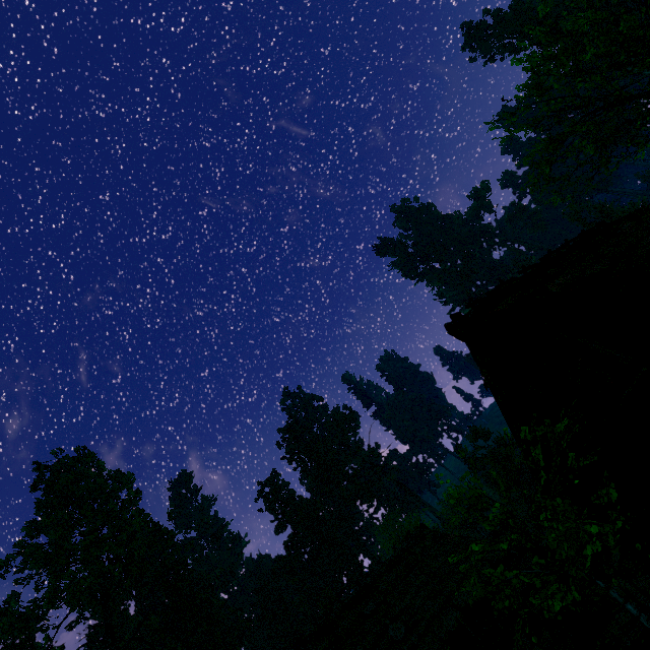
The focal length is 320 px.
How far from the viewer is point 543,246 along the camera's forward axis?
71625 millimetres

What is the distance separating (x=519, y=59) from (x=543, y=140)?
837 cm

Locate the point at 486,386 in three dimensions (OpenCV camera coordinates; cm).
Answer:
(513, 195, 1029)

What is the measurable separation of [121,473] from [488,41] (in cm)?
10467

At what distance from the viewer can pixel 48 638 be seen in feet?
110

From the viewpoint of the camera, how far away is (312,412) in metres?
78.5

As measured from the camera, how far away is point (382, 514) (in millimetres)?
69562

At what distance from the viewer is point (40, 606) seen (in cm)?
3666

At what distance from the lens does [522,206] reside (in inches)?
2822

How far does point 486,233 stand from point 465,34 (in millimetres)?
40538

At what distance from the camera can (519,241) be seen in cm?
7494

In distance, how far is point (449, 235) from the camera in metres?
78.0

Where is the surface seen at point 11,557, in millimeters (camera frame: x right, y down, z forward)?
(-36152, 26777, 37500)

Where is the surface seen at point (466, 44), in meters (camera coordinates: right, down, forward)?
(29.83, -59.13, 68.44)

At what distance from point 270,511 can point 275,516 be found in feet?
5.83

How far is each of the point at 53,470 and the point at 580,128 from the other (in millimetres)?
73067

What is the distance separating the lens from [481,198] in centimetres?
7738
